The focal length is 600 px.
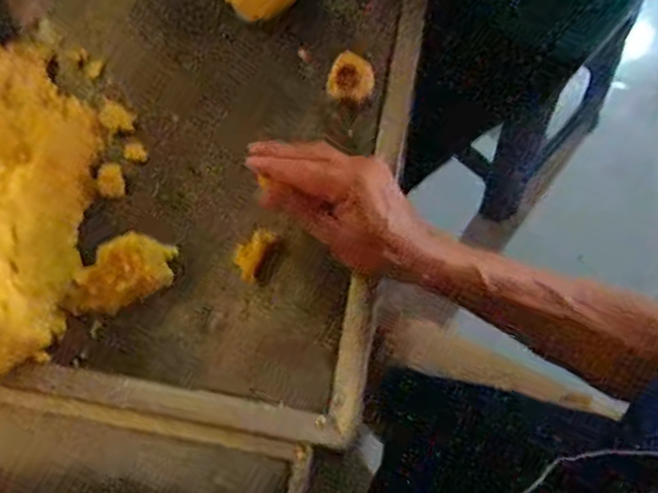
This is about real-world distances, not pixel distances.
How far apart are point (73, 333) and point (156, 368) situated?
0.253 feet

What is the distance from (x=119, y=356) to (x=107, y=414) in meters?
0.046

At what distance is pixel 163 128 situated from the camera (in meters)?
0.566

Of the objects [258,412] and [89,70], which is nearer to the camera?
[258,412]

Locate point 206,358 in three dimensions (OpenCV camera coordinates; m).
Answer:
(-0.099, 0.091, 0.487)

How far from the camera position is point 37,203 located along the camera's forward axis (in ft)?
1.634

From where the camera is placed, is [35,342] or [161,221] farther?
[161,221]

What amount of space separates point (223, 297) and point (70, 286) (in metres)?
0.124

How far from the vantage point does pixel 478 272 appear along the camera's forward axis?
1.502ft

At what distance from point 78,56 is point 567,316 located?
19.90 inches

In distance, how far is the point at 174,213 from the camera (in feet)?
1.743

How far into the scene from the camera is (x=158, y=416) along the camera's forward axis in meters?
0.474

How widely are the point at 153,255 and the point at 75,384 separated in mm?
121

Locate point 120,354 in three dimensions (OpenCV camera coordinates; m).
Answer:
(-0.171, 0.089, 0.492)

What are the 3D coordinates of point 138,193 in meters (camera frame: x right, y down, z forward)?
(-0.172, -0.048, 0.543)

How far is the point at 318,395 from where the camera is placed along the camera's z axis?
46.6 cm

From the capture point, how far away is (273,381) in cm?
47.4

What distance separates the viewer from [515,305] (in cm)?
46.4

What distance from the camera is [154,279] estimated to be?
1.642 ft

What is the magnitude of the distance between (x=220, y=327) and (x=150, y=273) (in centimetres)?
7.3

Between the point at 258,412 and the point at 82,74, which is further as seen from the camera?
the point at 82,74

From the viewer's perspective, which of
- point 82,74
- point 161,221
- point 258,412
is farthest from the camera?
point 82,74

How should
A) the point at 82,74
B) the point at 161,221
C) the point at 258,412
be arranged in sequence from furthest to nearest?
the point at 82,74, the point at 161,221, the point at 258,412
